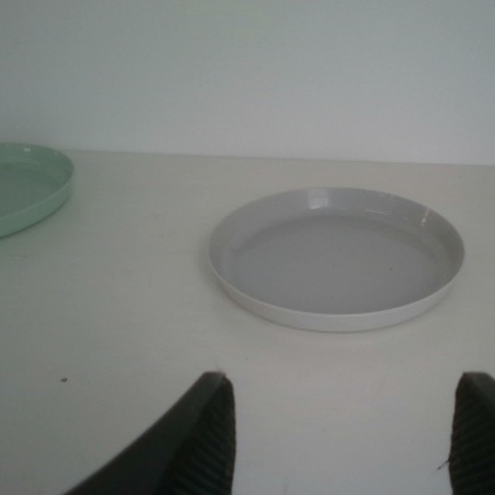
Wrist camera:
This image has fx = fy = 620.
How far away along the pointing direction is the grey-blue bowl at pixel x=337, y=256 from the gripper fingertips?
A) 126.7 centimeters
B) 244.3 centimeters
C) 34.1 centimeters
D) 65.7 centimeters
C

